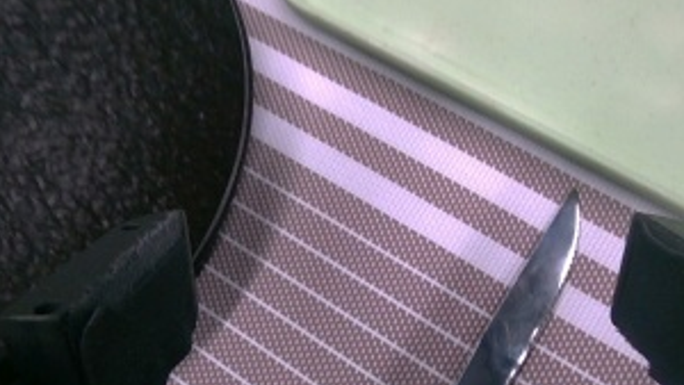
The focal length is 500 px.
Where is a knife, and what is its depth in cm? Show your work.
Location: (502, 358)
Opposite edges: (472, 357), (511, 380)
Apparent size = √((511 − 472)² + (380 − 357)²) = 45 px
Physical size ≈ 1.4 cm
Distance from the camera = focal length × physical size ÷ apparent size = 500 × 1.4 ÷ 45 = 15.6 cm
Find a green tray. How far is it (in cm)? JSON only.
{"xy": [616, 85], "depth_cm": 17.4}
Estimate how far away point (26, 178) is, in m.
0.182
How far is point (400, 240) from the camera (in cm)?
17.5
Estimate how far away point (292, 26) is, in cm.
19.6
